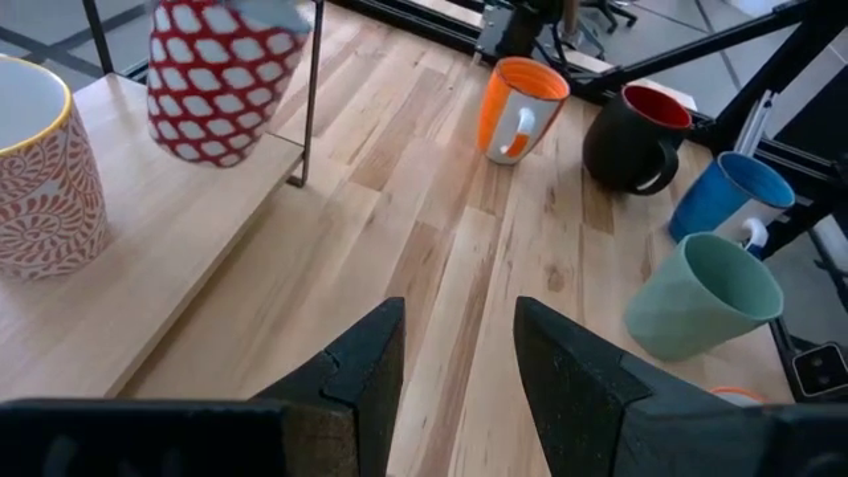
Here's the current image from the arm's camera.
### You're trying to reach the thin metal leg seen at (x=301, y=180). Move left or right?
Left, judging by the image.

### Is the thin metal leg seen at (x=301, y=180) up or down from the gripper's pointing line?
For pointing at the thin metal leg seen at (x=301, y=180), the required vertical shift in the end effector's frame is down.

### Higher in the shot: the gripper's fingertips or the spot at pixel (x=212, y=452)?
The gripper's fingertips are higher in the shot.

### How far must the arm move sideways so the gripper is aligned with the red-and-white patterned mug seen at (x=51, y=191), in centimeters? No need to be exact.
My estimate is 20 centimeters to the left.

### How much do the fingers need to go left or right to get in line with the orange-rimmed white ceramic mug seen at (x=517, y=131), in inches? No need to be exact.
Roughly 3 inches to the right for the orange-rimmed white ceramic mug seen at (x=517, y=131).

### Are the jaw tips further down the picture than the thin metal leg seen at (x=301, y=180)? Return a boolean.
True.

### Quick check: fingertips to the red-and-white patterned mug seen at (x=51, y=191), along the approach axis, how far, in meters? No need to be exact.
Approx. 0.12 meters.

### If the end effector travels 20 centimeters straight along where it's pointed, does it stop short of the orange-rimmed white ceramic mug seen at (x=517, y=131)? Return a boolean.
True

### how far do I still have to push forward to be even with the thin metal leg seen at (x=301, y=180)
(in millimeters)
The thin metal leg seen at (x=301, y=180) is 320 millimeters ahead.

